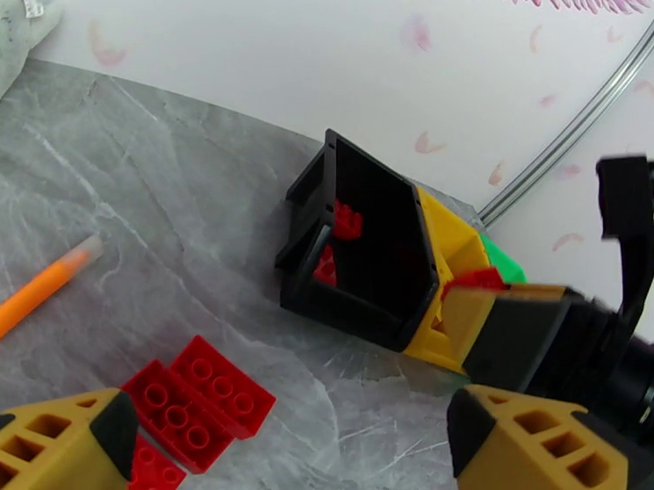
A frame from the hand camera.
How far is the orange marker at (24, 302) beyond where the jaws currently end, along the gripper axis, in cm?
About 7.2 cm.
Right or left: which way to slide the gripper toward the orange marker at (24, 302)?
Left.
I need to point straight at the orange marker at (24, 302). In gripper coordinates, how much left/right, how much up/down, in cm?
Left: 15.9 cm, down: 2.9 cm.
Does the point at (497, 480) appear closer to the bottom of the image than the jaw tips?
Yes.
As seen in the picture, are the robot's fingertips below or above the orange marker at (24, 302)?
Below.
